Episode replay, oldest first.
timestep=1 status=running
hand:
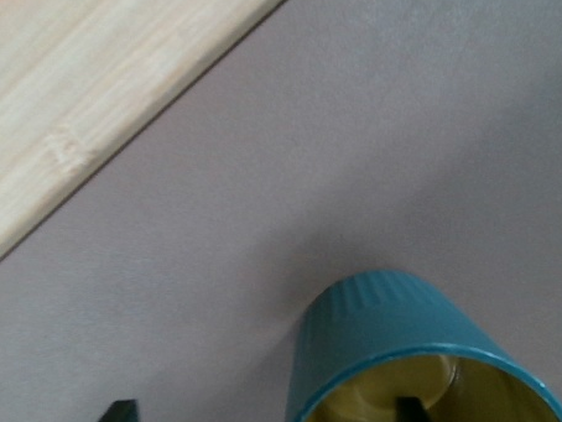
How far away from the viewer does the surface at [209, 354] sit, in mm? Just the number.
218

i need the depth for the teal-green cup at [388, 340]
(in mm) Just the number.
130

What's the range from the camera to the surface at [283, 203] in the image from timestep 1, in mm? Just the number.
210

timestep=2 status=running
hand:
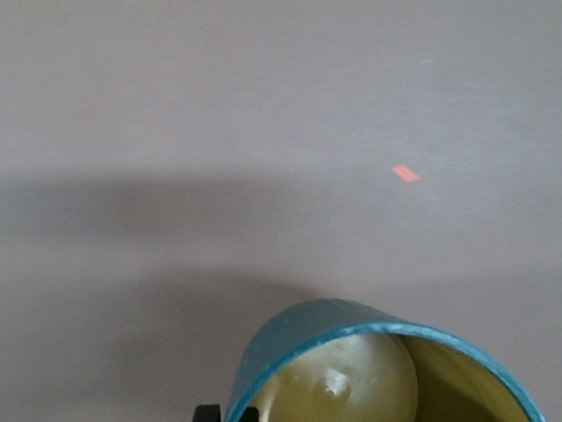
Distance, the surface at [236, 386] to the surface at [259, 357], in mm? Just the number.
13

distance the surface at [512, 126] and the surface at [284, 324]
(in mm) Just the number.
146

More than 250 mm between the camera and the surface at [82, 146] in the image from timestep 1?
No.

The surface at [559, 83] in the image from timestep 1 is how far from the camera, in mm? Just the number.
196

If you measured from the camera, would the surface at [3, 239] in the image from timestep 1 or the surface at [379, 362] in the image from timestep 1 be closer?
surface at [379, 362] in the image from timestep 1

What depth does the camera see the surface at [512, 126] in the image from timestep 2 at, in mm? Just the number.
250

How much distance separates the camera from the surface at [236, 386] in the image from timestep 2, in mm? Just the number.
148

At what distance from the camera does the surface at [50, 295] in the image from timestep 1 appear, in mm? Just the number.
221

